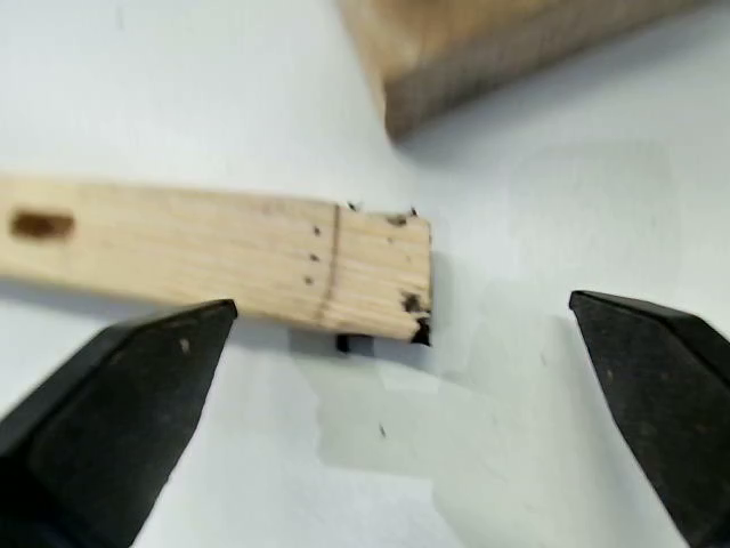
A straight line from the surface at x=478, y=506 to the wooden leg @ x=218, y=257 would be 4 inches long.
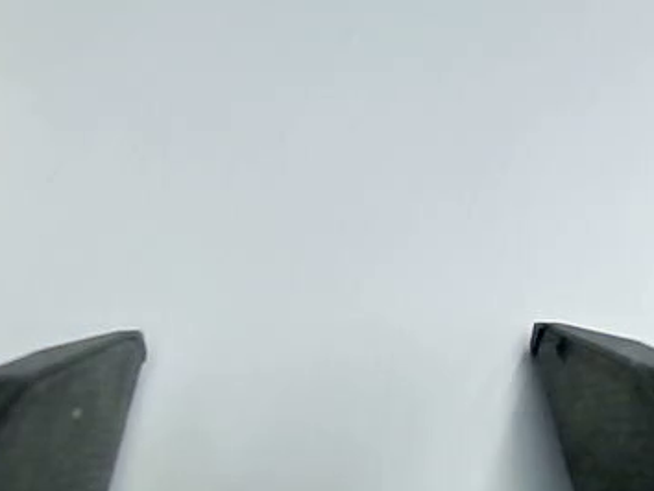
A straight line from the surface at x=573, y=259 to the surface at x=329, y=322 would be 2 inches long.
